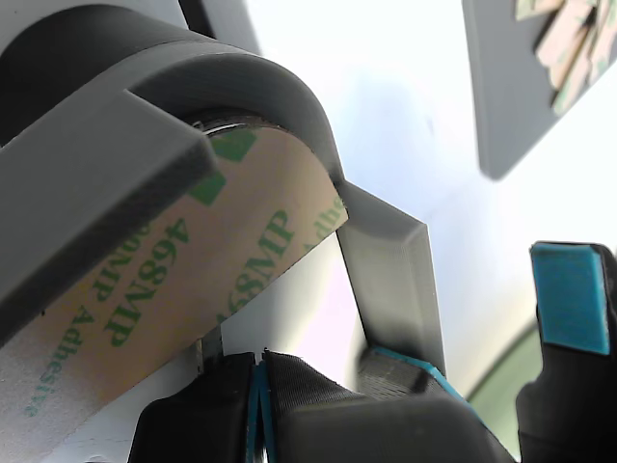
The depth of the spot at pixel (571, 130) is 42.1 cm.
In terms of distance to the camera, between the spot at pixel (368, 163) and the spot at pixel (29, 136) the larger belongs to the spot at pixel (368, 163).
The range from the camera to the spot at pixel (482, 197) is 37.3 cm.
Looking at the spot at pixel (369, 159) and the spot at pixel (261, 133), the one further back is the spot at pixel (369, 159).
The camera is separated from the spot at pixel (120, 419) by 11.2 cm.
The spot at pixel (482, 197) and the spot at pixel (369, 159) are 11.2 cm apart.
